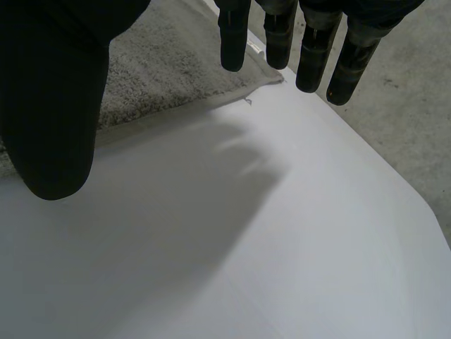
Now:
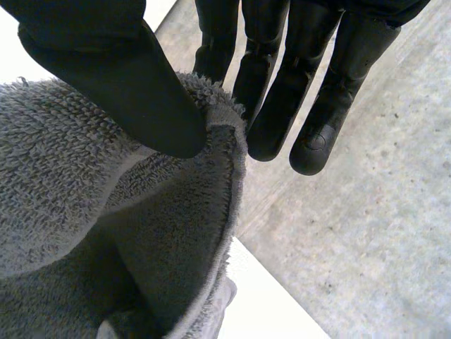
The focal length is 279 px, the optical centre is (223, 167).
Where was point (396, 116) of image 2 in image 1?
out of view
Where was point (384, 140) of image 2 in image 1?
out of view
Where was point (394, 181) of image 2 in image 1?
out of view
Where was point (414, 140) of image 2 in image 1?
out of view
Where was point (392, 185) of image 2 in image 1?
out of view
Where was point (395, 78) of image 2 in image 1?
out of view
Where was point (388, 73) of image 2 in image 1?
out of view
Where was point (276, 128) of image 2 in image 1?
moved
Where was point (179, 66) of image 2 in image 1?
out of view
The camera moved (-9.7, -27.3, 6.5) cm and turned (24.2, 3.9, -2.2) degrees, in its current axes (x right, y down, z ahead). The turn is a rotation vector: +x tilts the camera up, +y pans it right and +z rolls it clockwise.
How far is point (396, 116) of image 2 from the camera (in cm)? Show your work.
Same point in image 1: out of view, so can't triangulate
Depth ≈ 55.5 cm
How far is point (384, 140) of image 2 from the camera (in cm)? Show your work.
Same point in image 1: out of view, so can't triangulate
Depth ≈ 56.0 cm
